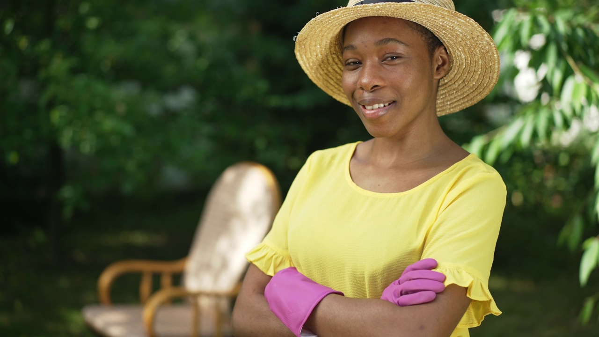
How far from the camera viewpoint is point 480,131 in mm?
5234

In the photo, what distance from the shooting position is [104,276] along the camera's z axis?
3.97m

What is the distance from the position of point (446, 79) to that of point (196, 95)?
13.9 ft

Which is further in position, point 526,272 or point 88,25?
point 526,272

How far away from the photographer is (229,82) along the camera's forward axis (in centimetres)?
562

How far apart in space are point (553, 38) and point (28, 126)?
410 centimetres

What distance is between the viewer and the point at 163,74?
5711 mm

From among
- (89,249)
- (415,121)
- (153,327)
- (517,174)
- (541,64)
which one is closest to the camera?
(415,121)

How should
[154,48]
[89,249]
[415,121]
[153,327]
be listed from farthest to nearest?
1. [89,249]
2. [154,48]
3. [153,327]
4. [415,121]

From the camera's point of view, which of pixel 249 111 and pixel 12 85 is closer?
pixel 12 85

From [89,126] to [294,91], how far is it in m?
2.17

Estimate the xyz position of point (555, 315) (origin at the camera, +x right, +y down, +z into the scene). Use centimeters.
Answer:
(224, 129, 530)

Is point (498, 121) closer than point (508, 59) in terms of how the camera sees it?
No

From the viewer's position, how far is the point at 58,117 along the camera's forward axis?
444 centimetres

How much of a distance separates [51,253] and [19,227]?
1363mm

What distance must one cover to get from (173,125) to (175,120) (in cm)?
14

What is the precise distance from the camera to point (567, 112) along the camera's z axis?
2.47 m

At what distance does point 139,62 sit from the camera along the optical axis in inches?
219

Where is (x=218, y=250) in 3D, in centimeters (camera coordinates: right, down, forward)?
(-55, 55, 409)

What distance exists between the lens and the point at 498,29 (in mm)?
2498

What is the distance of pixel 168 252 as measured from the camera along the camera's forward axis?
289 inches

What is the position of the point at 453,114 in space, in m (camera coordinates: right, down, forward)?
(1.31, -0.46, 5.15)

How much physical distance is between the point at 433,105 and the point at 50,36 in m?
4.23
